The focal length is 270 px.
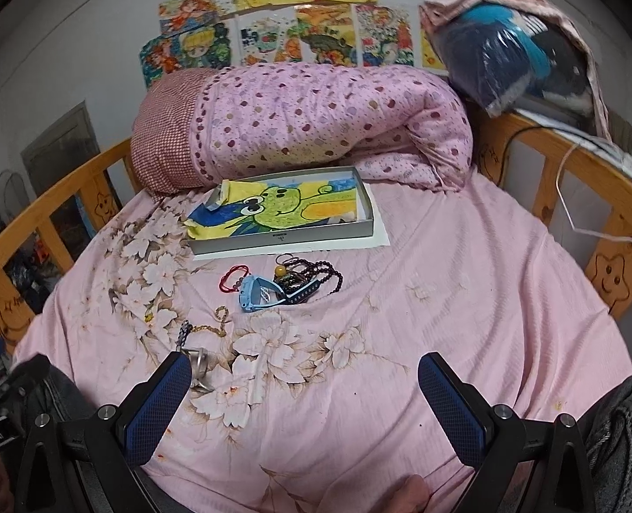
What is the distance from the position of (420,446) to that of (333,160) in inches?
25.24

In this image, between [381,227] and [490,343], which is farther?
[381,227]

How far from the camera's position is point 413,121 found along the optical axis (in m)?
0.529

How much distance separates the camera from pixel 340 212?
0.542 meters

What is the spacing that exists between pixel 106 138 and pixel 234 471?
1.759 metres

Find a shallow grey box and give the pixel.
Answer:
(283, 236)

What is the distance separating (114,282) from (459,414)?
568 mm

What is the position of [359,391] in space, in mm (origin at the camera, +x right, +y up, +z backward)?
(47, -142, -258)

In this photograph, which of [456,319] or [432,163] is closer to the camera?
[456,319]

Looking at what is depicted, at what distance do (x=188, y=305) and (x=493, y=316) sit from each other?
1.437ft

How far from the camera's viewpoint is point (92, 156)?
1.174 m

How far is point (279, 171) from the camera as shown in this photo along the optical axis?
0.673 meters

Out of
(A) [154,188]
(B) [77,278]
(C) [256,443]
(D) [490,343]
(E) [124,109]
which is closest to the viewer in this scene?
(C) [256,443]

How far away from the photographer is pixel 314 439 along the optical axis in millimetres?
221

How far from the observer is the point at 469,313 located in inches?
11.99

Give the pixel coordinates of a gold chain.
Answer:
[217, 322]

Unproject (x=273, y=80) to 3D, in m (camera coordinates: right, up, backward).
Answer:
(-0.106, 0.474, -0.603)

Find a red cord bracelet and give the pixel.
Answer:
[232, 275]

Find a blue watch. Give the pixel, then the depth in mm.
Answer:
[261,295], 373 mm

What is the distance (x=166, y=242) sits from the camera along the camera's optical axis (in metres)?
0.540

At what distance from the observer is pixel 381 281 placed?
374mm

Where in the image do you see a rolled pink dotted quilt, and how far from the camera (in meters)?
(309, 120), 0.548 meters
